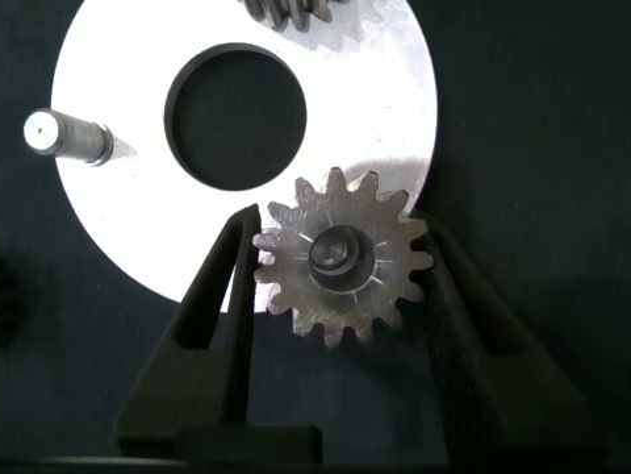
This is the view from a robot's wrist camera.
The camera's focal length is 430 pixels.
Input: If this photo were flipped top to bottom, would the planetary gear appear to the left or right of the carrier pins?
Output: right
Input: If the camera photo were rotated 360 degrees, which side of the white carrier disc would the planetary gear appear on: right or left?
Output: right
Input: With depth measured from the camera, does `depth(the planetary gear) > depth(the white carrier disc)` hold?
Output: no
Input: Would a depth camera at this viewpoint give the white carrier disc a greater depth reading than the planetary gear?
Output: yes
